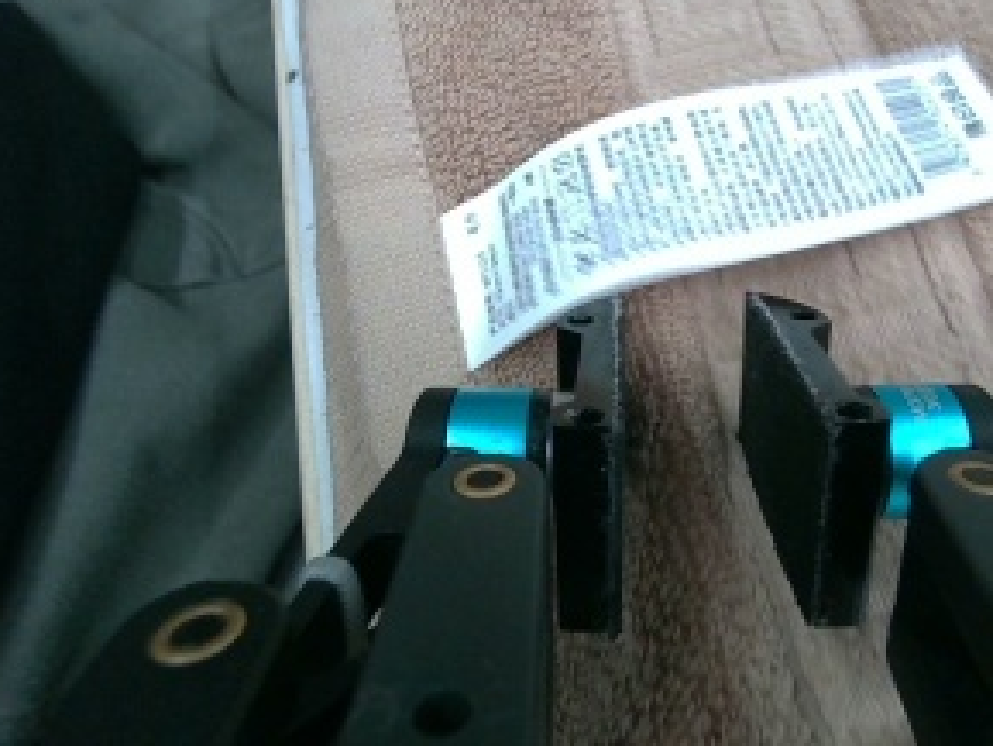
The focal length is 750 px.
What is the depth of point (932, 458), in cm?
7.1
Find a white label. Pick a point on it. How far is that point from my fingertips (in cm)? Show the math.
Where the fingertips would meet: at (666, 376), depth ≈ 11.2 cm
White label: at (712, 180), depth ≈ 16.5 cm
Forward = object depth − fingertip depth = 16.5 − 11.2 = 5.3 cm
Right of the fingertips ≈ 1.5 cm
Down from the fingertips ≈ -4.0 cm
Straight-line distance = √(forward² + right² + down²) = √(5.3² + 1.5² + (-4.0)²) = 6.8 cm
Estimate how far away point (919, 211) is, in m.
0.16
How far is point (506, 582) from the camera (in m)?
0.06
